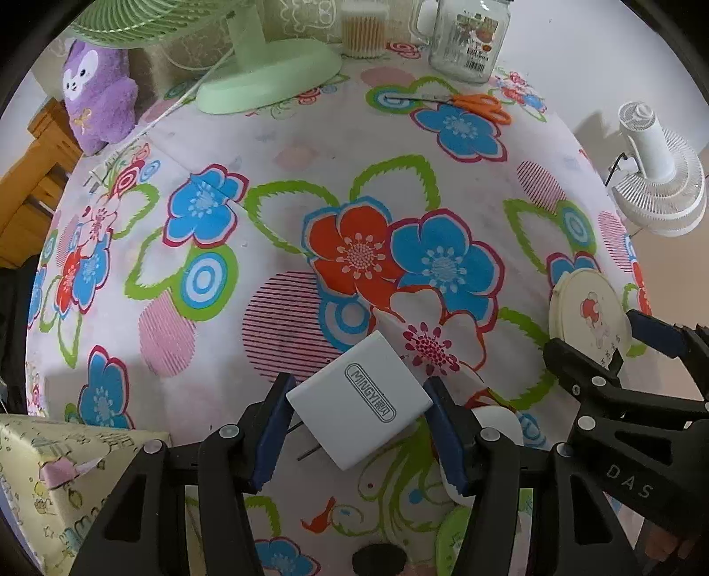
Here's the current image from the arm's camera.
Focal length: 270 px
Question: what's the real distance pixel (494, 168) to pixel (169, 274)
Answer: About 25.3 cm

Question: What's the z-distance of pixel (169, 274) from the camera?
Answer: About 15.3 cm

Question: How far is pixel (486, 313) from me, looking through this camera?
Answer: About 14.6 cm

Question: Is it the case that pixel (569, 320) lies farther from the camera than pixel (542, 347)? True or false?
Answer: False

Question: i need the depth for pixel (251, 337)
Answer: About 14.2 cm

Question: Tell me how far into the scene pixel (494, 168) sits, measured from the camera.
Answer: About 17.5 cm

